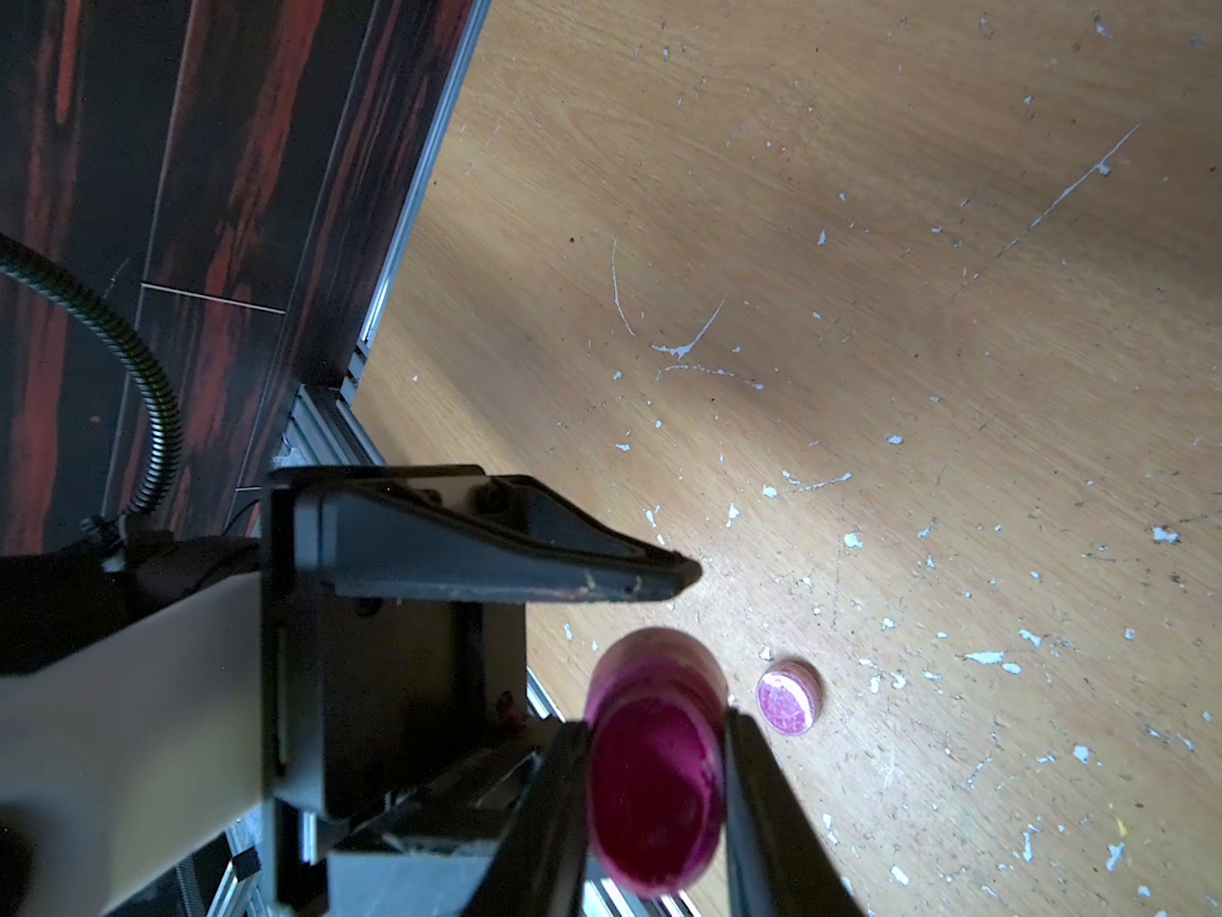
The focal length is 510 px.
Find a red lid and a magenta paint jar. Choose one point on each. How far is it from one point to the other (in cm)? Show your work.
Red lid: pixel (787, 685), depth ~ 27.8 cm
Magenta paint jar: pixel (659, 685), depth ~ 8.5 cm
Gap across the image ~ 11.1 cm
Depth gap = 27.8 - 8.5 = 19.3 cm
Straight-line distance = sqrt(gap across the image**2 + depth gap**2) = sqrt(11.1**2 + 19.3**2) = 22.3 cm
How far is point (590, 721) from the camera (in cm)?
8.9
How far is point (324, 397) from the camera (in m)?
0.613
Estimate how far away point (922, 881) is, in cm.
24.7
